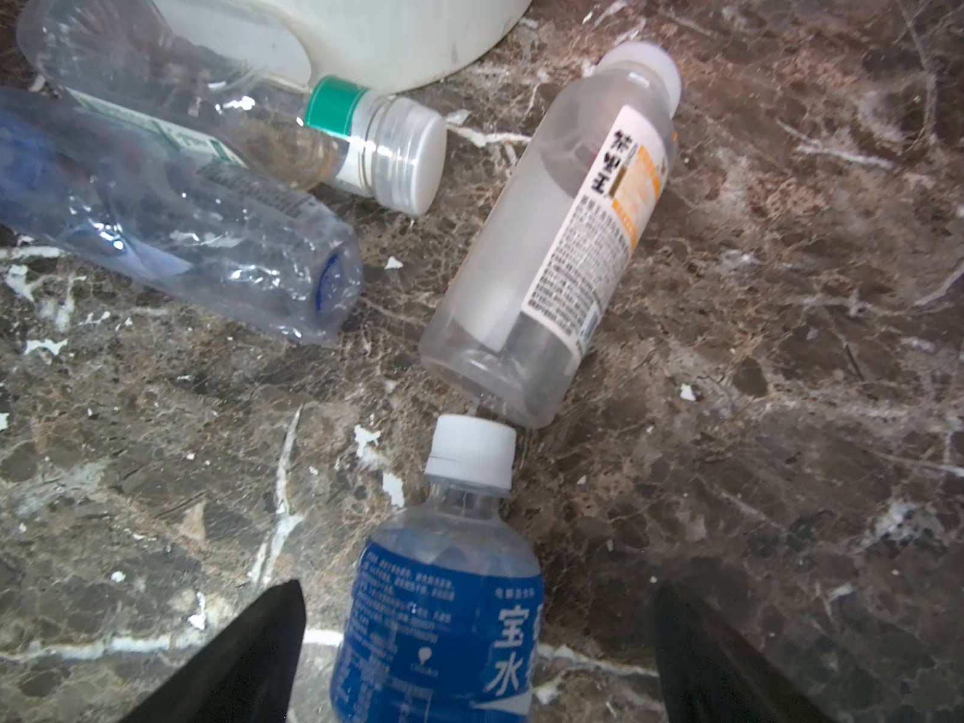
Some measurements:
**Assuming the fingertips can cover 50 mm in a straight line, is the white-yellow label bottle at x=553, y=250 close enough for them to reach?
[A] Yes [B] No**
B

**which way must the green-banded bottle at x=202, y=94 travel sideways to end up centred in the photo?
[A] right [B] left**
A

**Taking the green-banded bottle at x=202, y=94 as the starting point, is the white-yellow label bottle at x=553, y=250 up or down in the frame?
[A] down [B] up**
A

